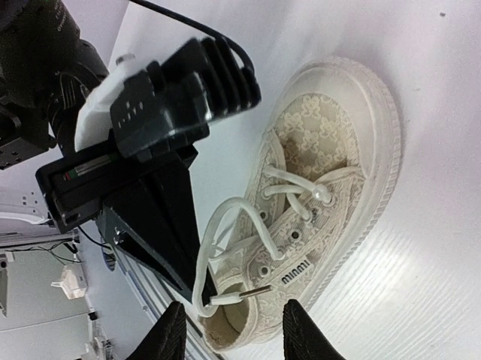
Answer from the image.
how far r the fingers from the shoe located at (321, 187)
Report lengths in inches. Just the number.

3.4

